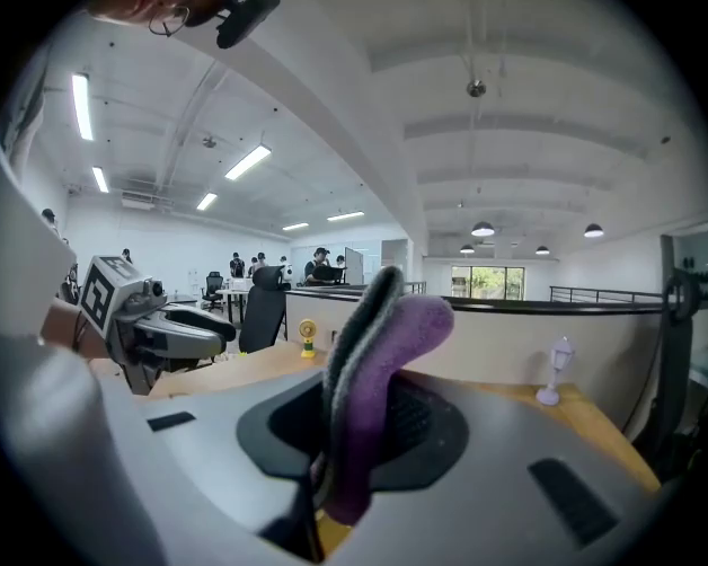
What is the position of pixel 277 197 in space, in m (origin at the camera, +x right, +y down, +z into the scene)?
(-2.117, -2.359, 4.181)

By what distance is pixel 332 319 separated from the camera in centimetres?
69.1

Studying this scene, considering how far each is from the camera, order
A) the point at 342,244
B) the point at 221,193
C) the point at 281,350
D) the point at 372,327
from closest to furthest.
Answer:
the point at 372,327, the point at 281,350, the point at 221,193, the point at 342,244

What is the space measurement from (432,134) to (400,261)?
330.1 centimetres

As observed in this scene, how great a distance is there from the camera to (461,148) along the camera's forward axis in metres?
2.276

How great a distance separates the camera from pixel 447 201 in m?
3.973

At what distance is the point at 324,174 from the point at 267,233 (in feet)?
10.244

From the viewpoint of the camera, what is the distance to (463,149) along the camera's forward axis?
7.483 feet

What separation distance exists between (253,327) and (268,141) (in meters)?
3.149

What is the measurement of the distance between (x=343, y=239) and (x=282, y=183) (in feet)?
8.291

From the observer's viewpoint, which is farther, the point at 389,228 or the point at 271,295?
the point at 389,228

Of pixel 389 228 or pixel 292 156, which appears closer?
pixel 292 156

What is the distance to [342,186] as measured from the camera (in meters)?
3.880

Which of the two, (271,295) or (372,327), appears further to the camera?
(271,295)

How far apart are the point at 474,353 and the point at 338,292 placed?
0.561 metres

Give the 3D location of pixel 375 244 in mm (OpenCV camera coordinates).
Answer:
(669, -1185, 5045)

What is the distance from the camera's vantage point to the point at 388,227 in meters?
4.949

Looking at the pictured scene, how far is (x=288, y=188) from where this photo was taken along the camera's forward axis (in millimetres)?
3827

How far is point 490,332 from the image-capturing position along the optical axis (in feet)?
1.388

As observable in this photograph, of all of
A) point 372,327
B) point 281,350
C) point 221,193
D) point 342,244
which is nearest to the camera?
point 372,327

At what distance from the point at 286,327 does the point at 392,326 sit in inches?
34.02

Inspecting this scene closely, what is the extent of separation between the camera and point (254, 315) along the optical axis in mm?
1072

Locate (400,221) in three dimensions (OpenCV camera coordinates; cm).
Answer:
(88.3, -116.1, 302.6)
